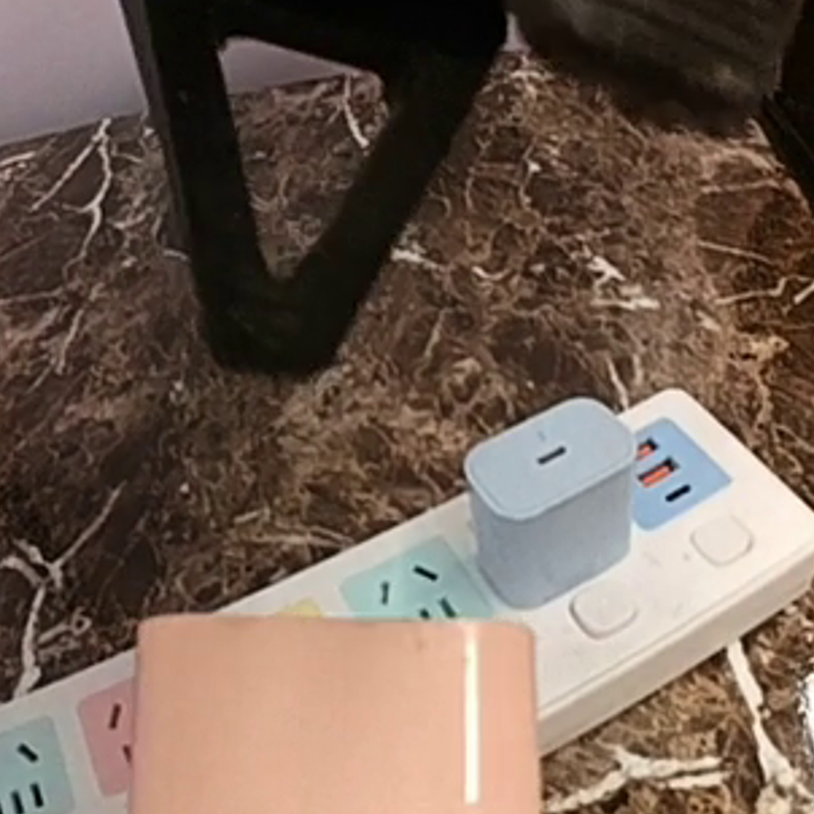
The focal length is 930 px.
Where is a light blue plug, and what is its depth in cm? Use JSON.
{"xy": [548, 483], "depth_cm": 22.1}
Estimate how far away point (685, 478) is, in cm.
26.2
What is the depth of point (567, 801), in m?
0.229
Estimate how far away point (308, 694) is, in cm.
8.4
